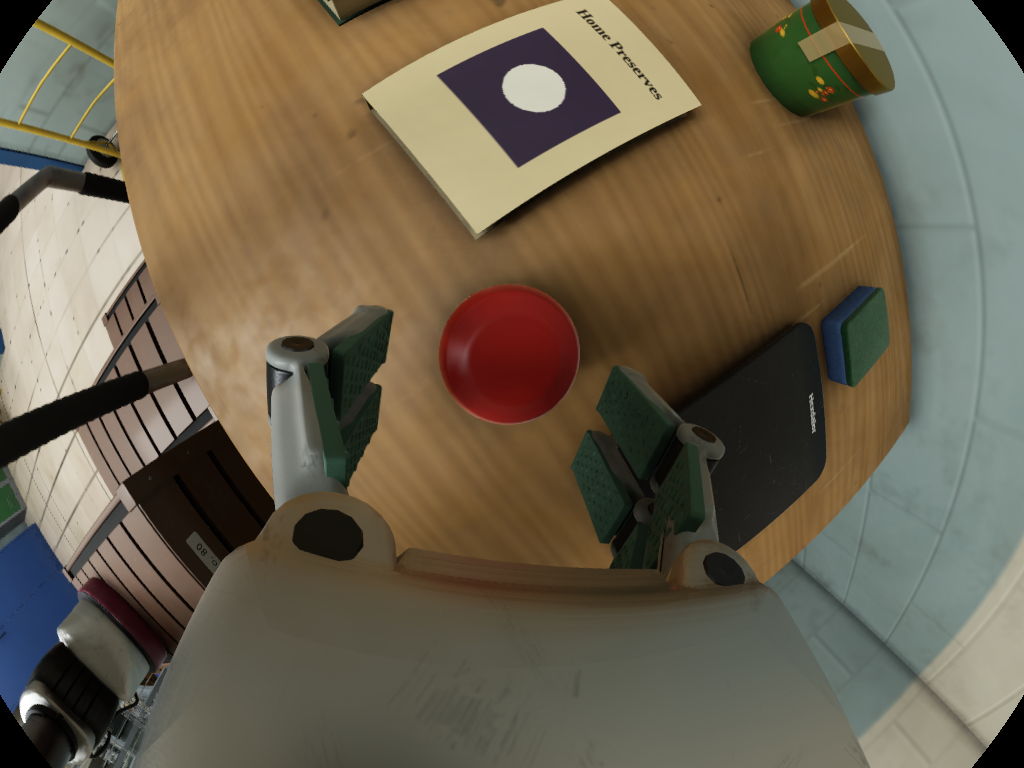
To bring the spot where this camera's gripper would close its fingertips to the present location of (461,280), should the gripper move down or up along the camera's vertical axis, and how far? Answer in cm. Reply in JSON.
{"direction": "up", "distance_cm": 6.7}

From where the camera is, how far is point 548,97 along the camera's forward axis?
155mm

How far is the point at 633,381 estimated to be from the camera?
123 mm

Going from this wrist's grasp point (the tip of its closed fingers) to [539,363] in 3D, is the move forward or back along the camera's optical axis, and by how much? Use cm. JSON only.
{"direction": "forward", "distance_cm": 1.8}

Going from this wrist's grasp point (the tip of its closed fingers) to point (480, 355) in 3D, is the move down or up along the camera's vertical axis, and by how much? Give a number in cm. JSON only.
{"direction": "up", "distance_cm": 2.1}

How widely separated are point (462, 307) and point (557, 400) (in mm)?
56

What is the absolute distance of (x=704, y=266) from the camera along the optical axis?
21.0 cm

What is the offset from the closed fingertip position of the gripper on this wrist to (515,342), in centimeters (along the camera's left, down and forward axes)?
(-0.9, -2.6, 1.5)

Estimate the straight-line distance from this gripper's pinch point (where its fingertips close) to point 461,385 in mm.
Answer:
25

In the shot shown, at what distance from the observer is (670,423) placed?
97 mm

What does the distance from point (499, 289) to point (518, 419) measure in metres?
0.056

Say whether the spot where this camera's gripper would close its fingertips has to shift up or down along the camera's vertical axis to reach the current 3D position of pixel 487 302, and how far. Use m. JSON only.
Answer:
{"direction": "up", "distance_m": 0.042}

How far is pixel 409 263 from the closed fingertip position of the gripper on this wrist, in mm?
109

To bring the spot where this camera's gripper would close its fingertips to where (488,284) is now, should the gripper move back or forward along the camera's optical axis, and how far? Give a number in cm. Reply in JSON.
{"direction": "forward", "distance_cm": 6.8}

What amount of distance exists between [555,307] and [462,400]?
55mm

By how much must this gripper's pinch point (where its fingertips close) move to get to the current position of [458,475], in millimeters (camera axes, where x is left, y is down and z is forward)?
(27, 48, 93)

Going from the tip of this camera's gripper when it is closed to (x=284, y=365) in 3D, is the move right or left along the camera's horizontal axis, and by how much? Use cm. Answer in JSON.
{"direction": "left", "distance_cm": 4.2}

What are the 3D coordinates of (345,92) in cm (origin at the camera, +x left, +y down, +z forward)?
(10.2, -17.9, 15.4)

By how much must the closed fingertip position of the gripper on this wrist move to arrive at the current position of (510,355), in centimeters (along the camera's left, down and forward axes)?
(-0.7, -2.1, 1.6)

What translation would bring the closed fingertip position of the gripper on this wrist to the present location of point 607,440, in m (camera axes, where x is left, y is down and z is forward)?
(-0.046, 0.013, 0.012)
